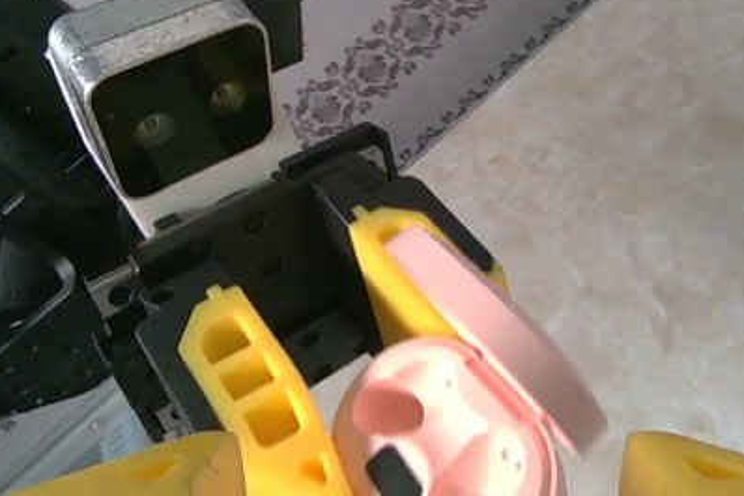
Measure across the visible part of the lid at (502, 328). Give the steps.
True size ~ 1.1 cm
Edges: (481, 350), (521, 311)
Apparent size = sqrt((521 - 481)**2 + (350 - 311)**2) = 56 px
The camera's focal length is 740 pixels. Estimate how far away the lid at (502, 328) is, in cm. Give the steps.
Distance = focal length * true size / apparent size = 740 * 1.1 / 56 = 14.5 cm
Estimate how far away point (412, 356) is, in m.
0.168
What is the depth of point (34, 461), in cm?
73.2
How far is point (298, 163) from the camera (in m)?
0.218
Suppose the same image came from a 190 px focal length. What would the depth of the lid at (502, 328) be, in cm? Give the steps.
Distance = focal length * true size / apparent size = 190 * 1.1 / 56 = 3.7 cm
